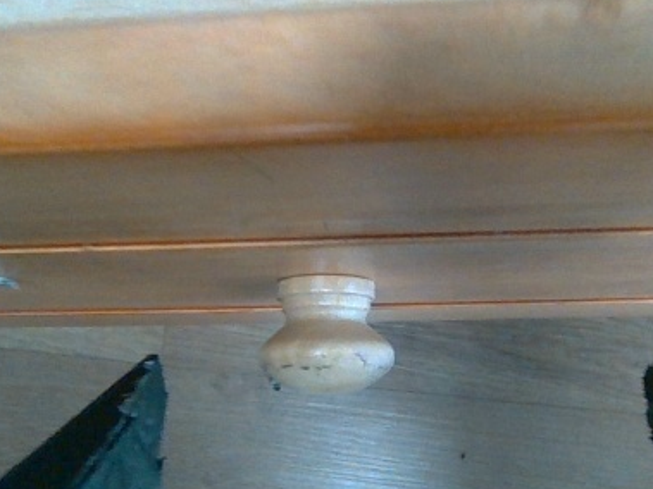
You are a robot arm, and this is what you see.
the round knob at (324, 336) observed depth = 0.12 metres.
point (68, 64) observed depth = 0.07 metres.
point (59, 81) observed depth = 0.07 metres.
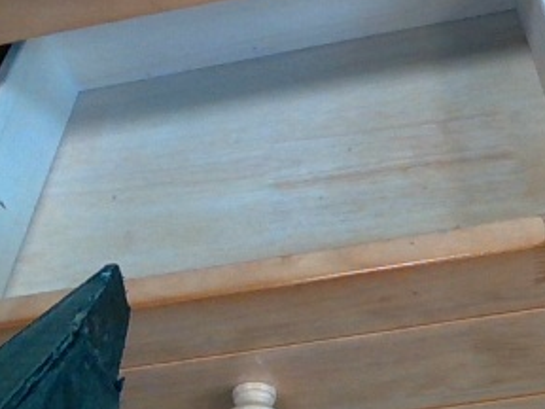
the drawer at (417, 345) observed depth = 0.31 metres.
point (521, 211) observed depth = 0.40 metres.
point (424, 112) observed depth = 0.47 metres.
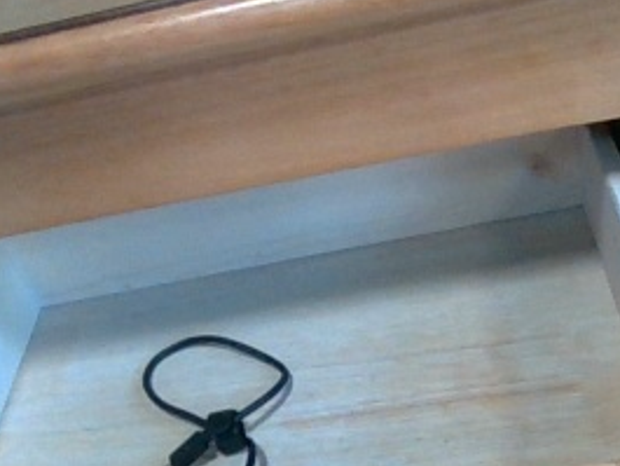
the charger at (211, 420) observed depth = 0.45 metres.
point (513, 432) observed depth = 0.41 metres.
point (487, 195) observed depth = 0.53 metres.
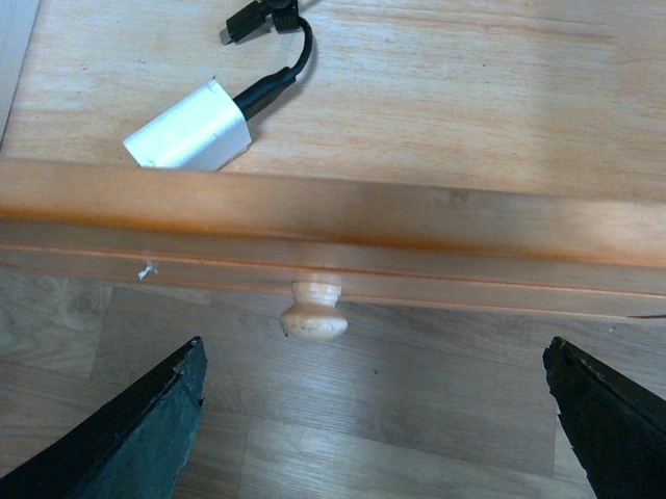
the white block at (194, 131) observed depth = 0.17 metres.
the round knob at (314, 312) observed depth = 0.14 metres.
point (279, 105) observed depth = 0.20 metres.
